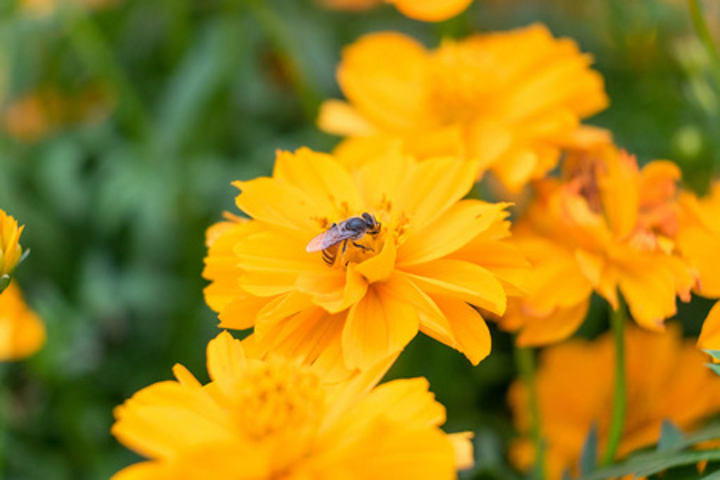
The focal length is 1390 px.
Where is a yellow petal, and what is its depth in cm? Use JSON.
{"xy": [168, 421], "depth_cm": 18.1}
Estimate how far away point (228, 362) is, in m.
0.20
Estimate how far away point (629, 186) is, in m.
0.24
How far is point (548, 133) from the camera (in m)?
0.27
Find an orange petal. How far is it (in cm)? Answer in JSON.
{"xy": [460, 284], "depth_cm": 21.2}
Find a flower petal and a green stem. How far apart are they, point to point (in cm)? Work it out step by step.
Flower petal: at (450, 231), depth ≈ 22.0 cm
Green stem: at (618, 383), depth ≈ 23.6 cm
Difference in the image plane ≈ 3.9 cm
Depth difference = 23.6 − 22.0 = 1.6 cm
Distance = √(difference in the image plane² + depth difference²) = √(3.9² + 1.6²) = 4.2 cm
